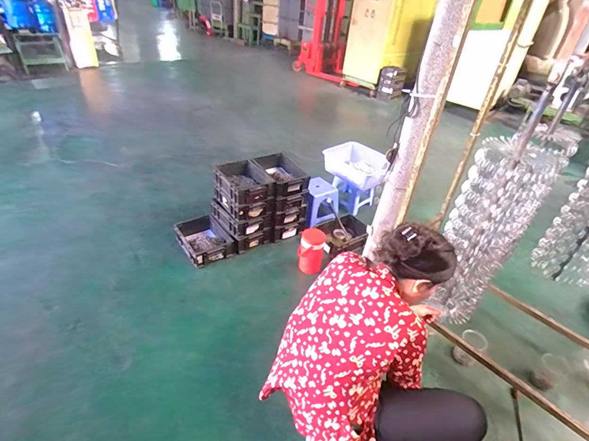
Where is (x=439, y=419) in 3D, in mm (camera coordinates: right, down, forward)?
(410, 566, 983)

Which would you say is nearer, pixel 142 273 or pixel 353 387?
pixel 353 387

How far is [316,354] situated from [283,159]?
1569 millimetres

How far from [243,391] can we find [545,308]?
1.854 metres

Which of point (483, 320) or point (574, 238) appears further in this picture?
point (483, 320)

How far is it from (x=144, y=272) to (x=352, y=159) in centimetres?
186.5

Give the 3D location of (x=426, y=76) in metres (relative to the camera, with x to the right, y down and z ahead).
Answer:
(0.502, -0.550, 1.317)

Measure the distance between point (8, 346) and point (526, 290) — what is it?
280.0cm

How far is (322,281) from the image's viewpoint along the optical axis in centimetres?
112.8

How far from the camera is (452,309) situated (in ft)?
4.803

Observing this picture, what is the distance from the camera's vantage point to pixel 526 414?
150.4 cm

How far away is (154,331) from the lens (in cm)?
161.2

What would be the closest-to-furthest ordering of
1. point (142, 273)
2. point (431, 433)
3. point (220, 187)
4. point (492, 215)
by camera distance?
point (431, 433)
point (492, 215)
point (142, 273)
point (220, 187)

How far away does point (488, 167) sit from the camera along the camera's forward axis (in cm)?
116.4

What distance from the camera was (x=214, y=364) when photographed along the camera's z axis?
1529 mm

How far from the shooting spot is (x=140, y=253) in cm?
198.5

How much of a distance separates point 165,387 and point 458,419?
1.136 meters

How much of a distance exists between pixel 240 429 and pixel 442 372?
101.1 cm

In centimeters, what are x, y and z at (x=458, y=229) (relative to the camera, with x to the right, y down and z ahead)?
(62.5, 3.5, 131.9)

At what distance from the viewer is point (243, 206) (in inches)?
79.34

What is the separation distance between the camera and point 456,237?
1327 mm

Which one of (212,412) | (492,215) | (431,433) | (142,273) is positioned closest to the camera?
(431,433)

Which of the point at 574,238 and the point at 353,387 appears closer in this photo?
the point at 353,387
